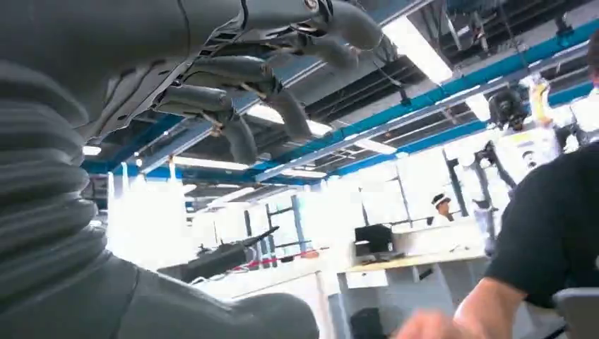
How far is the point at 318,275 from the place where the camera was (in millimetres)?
588
